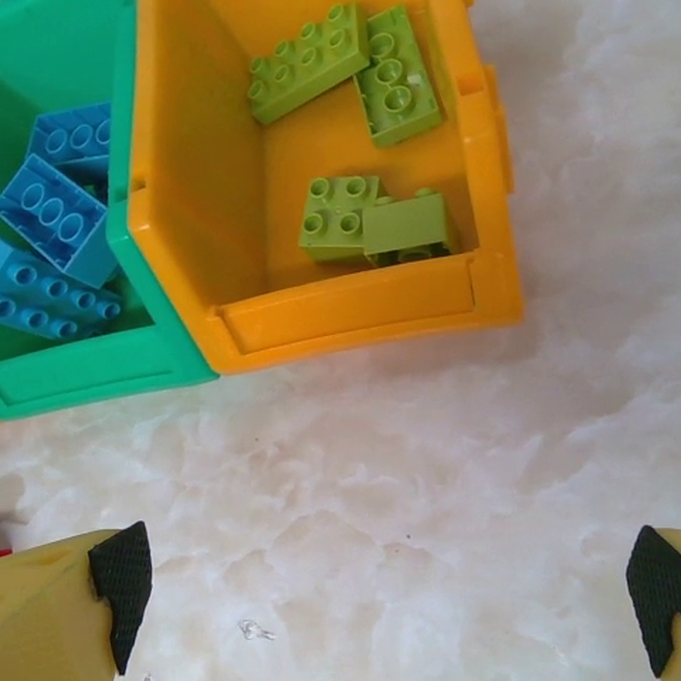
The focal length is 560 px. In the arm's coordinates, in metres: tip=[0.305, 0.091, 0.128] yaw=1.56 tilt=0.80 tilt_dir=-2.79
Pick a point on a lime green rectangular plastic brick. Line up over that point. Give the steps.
Lime green rectangular plastic brick: at (305, 67)
Where the gripper would land: (499, 531)
Error right in the image ~ -0.068 m
Error up in the image ~ 0.197 m
Image right, in the arm's axes = (cos(yaw), sin(yaw)) = (cos(1.56), sin(1.56)) = (0.011, 1.000)
Image up, in the arm's axes = (-sin(yaw), cos(yaw)) = (-1.000, 0.011)
Move = error right * image right + error up * image up = -0.068 * (0.011, 1.000) + 0.197 * (-1.000, 0.011) = (-0.198, -0.066) m
Target = tip + move = (0.305, 0.091) + (-0.198, -0.066) = (0.107, 0.025) m
Distance to move = sqrt((-0.198)**2 + (-0.066)**2) = 0.209 m
Already lined up (within 0.02 m)? 0.209 >= 0.02, so no
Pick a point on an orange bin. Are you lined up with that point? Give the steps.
Orange bin: at (220, 180)
Where the gripper would land: (499, 531)
Error right in the image ~ -0.096 m
Error up in the image ~ 0.137 m
Image right, in the arm's axes = (cos(yaw), sin(yaw)) = (cos(1.56), sin(1.56)) = (0.011, 1.000)
Image up, in the arm's axes = (-sin(yaw), cos(yaw)) = (-1.000, 0.011)
Move = error right * image right + error up * image up = -0.096 * (0.011, 1.000) + 0.137 * (-1.000, 0.011) = (-0.138, -0.094) m
Target = tip + move = (0.305, 0.091) + (-0.138, -0.094) = (0.167, -0.003) m
Distance to move = sqrt((-0.138)**2 + (-0.094)**2) = 0.167 m
Lined up (within 0.02 m)? 0.167 >= 0.02, so no
